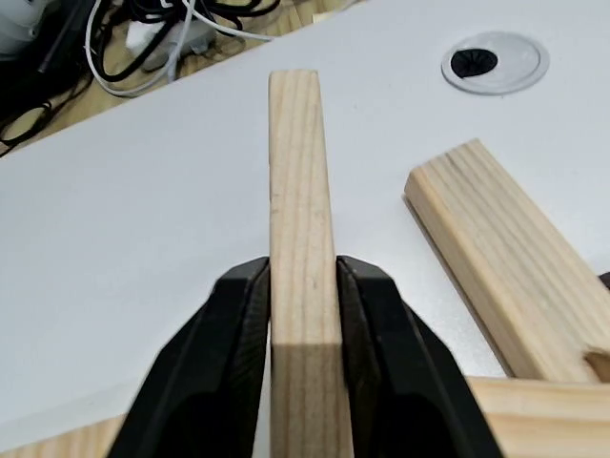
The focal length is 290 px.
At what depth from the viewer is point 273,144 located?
112 millimetres

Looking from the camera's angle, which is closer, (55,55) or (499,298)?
(499,298)

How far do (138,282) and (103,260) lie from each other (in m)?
0.038

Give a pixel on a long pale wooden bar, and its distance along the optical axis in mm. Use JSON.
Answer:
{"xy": [295, 162], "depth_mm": 106}

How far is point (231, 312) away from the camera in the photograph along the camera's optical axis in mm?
67

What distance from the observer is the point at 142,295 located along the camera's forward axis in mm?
169

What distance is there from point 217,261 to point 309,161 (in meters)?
0.089

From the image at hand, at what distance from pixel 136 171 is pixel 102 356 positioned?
0.137 m

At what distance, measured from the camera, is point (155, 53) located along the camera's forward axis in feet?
0.964

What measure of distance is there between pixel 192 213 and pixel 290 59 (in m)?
0.155

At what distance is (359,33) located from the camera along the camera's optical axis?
0.758 feet

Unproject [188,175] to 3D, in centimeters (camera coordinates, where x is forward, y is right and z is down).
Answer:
(20.7, -8.3, -5.1)

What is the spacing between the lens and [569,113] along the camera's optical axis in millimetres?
153

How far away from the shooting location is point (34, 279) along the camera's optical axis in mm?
199

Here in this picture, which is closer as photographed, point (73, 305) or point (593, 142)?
point (593, 142)

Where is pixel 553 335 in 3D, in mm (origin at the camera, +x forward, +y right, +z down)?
(95, 82, 29)

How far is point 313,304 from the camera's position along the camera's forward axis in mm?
84

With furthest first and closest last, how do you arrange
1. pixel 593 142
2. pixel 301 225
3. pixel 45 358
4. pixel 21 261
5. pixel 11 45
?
pixel 11 45 > pixel 21 261 > pixel 45 358 > pixel 593 142 > pixel 301 225
